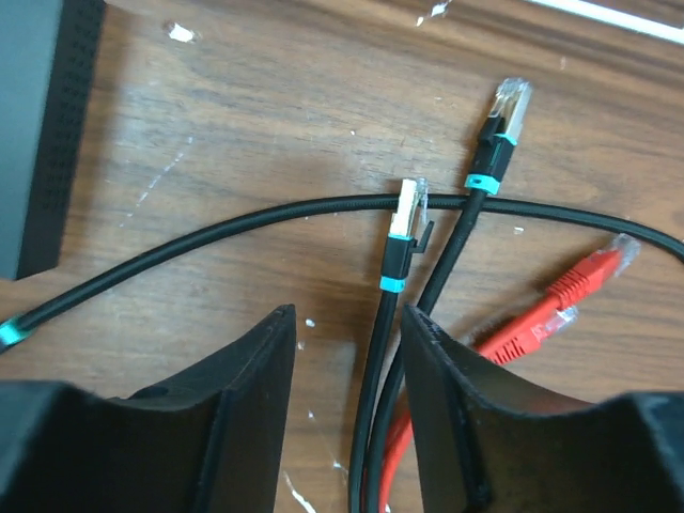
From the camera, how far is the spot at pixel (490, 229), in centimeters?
17.7 centimeters.

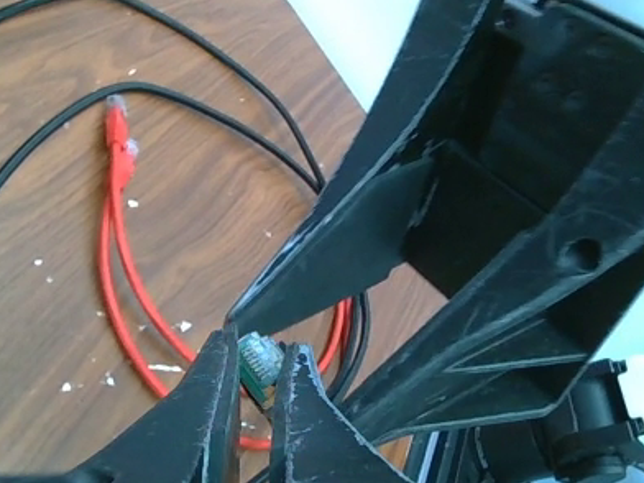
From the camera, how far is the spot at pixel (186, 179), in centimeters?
44.5 centimeters.

